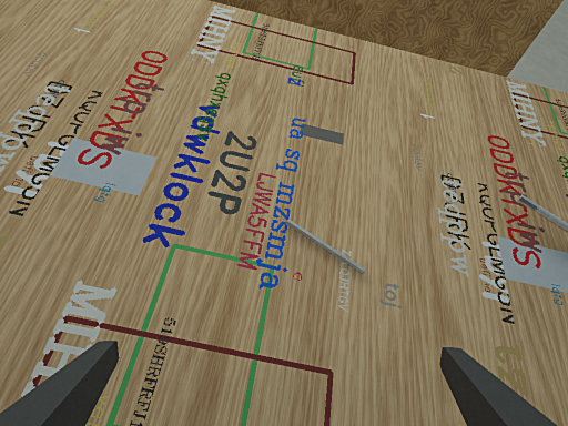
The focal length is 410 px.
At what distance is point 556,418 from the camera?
17.3 cm

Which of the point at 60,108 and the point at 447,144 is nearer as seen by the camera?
the point at 60,108

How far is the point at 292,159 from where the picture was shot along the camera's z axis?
0.231 metres

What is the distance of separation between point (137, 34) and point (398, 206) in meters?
0.200

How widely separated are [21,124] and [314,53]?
0.621ft

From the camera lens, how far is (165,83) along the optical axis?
24.7 centimetres

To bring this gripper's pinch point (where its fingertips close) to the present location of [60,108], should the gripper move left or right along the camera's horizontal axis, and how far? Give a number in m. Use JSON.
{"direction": "left", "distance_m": 0.119}

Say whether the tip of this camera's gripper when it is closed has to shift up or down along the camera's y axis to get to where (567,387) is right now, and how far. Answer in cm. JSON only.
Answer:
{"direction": "down", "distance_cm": 3.7}

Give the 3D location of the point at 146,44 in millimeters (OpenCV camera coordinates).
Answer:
(-88, -108, 265)

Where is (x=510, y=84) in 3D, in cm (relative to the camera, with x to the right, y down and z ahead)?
(17.5, -9.9, 31.8)

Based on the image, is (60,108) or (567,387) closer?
(567,387)

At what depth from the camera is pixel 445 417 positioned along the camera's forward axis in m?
0.165

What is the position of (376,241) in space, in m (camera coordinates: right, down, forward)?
(0.047, 0.014, 0.209)

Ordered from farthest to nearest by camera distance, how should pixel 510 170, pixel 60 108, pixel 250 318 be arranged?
pixel 510 170 → pixel 60 108 → pixel 250 318

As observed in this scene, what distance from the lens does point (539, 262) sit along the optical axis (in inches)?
8.68

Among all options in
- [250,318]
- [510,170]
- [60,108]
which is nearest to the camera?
[250,318]

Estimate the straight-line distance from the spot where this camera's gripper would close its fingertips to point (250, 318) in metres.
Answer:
0.058

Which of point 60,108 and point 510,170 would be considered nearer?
point 60,108

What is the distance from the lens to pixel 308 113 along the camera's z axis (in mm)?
256

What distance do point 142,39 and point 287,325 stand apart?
0.681ft

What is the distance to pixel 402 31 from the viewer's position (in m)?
0.629

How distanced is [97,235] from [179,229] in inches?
1.39

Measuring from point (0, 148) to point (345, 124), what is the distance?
186 mm

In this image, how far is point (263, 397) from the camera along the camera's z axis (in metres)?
0.157

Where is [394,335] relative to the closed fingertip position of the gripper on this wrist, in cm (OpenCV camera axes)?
(5.0, 1.4, 6.4)

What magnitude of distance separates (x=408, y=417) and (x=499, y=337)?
0.203ft

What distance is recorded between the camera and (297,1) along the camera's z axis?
61.6 cm
